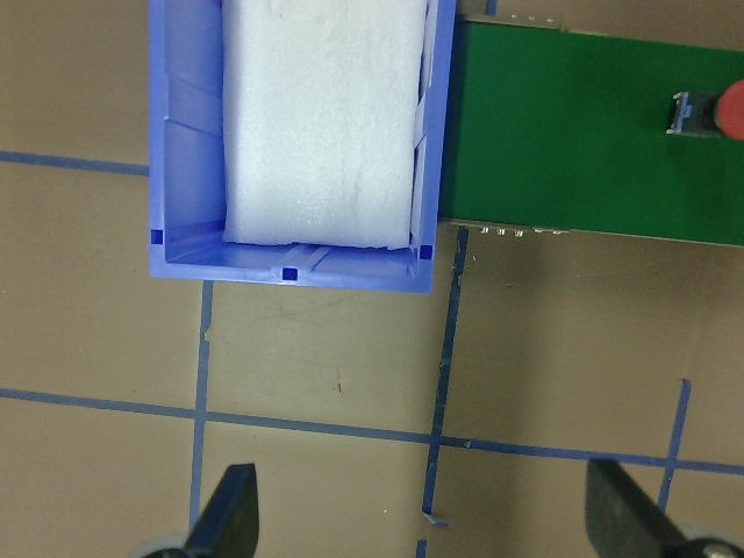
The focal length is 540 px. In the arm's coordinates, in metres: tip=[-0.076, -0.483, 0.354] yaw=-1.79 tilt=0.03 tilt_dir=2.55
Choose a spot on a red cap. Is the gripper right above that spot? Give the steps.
Red cap: pixel (727, 107)
Where the gripper would land: (395, 285)
Offset right in the picture ≈ 0.237 m
Offset up in the picture ≈ 0.143 m
Picture right, in the arm's axes = (cos(yaw), sin(yaw)) = (cos(-1.79), sin(-1.79)) = (-0.217, -0.976)
Picture up, in the arm's axes = (-sin(yaw), cos(yaw)) = (0.976, -0.217)
Move = offset right × picture right + offset up × picture up = 0.237 × (-0.217, -0.976) + 0.143 × (0.976, -0.217) = (0.088, -0.262) m
Goal = tip + move = (-0.076, -0.483) + (0.088, -0.262) = (0.012, -0.745) m
Length of the move = √(0.088² + (-0.262)²) = 0.276 m
Lined up (within 0.02 m)? 0.276 ≥ 0.02, so no
